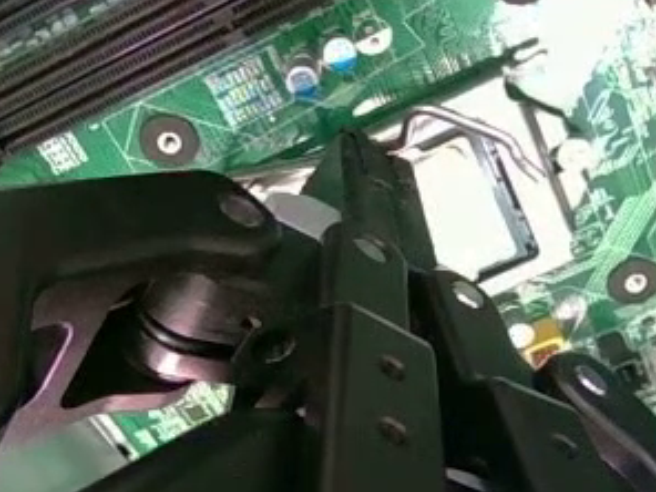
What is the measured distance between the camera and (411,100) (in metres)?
0.174

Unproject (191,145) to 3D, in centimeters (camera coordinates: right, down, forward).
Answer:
(-2.8, -2.0, 17.7)

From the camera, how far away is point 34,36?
0.539 ft

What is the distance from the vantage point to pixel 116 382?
10.7cm

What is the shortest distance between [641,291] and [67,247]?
144 millimetres

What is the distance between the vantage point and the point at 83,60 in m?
0.163

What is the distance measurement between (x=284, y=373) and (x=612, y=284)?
4.65 inches

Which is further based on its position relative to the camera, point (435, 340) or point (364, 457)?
point (435, 340)

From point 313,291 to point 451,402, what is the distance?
2.2 centimetres

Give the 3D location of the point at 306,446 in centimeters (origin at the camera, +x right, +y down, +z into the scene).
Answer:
(-0.2, 1.9, 8.3)

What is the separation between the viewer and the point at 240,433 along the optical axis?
0.274 ft

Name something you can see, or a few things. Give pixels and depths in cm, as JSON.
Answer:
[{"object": "chip", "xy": [477, 193], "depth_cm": 18.0}]

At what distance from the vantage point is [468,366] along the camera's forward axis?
110 millimetres

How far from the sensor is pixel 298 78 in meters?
0.165

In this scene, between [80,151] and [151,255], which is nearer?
[151,255]

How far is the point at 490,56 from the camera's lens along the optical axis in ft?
0.560

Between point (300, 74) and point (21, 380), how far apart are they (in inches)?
3.98

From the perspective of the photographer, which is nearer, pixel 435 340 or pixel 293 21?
pixel 435 340
